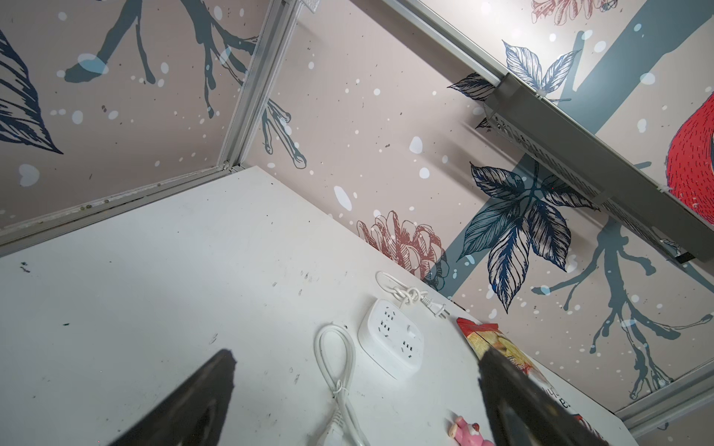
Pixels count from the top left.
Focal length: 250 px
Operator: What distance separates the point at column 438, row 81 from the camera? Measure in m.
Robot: Somewhere near 0.504 m.
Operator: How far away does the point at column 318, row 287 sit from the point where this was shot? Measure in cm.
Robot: The depth is 40.8 cm.
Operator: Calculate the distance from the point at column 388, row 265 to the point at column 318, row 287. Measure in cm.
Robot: About 22.5 cm apart.
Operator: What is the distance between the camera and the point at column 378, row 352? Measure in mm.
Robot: Close to 352 mm.
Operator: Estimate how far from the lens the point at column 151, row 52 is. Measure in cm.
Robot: Looks like 32.3 cm.
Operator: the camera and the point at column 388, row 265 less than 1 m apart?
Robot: Yes.
